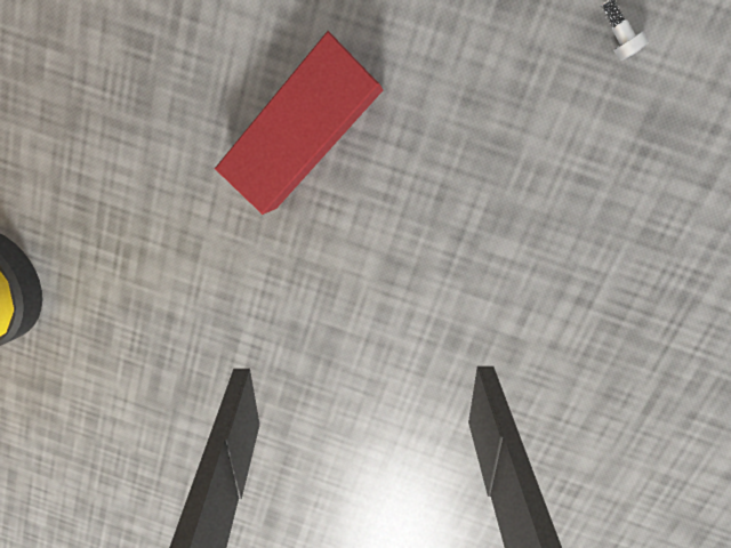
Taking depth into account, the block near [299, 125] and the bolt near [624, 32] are 18.0 cm apart.
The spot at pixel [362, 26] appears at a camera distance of 26.1 cm.
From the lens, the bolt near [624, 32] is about 23.8 cm away.
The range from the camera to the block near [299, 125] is 25.1 cm.
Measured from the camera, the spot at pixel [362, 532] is 35.9 cm away.
